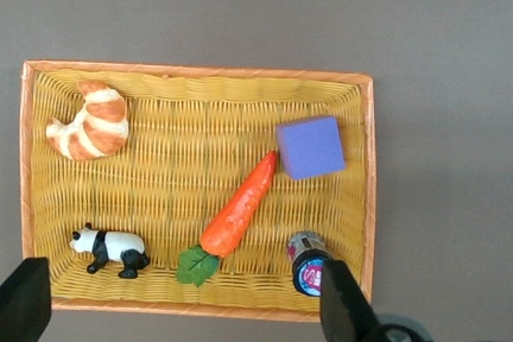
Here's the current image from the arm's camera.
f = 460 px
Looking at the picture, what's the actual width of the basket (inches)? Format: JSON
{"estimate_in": 10.9}
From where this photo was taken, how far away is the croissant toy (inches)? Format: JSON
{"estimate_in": 20.8}
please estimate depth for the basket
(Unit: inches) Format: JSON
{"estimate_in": 22.6}
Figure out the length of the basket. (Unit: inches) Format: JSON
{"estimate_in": 15.6}
